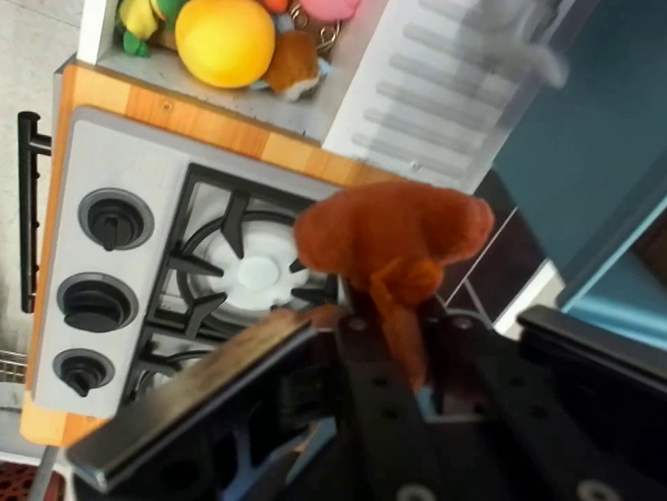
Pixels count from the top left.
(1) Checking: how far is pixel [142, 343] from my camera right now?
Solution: It's 0.418 metres away.
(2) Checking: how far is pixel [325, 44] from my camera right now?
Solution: It's 0.357 metres away.
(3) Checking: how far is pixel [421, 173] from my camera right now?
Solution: It's 0.347 metres away.
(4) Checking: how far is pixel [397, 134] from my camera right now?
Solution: It's 0.329 metres away.
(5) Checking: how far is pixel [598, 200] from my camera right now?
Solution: It's 0.227 metres away.
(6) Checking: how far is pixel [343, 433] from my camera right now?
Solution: It's 0.093 metres away.
